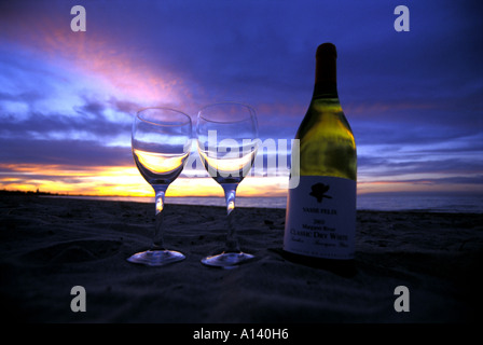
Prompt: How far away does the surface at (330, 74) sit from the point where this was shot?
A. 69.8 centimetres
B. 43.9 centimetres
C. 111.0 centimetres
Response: B. 43.9 centimetres

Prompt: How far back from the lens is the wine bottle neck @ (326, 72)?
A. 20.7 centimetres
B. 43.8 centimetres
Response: B. 43.8 centimetres

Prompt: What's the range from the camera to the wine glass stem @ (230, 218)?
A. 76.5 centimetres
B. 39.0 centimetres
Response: B. 39.0 centimetres

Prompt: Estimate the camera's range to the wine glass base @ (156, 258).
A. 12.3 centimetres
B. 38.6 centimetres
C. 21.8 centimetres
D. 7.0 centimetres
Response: B. 38.6 centimetres

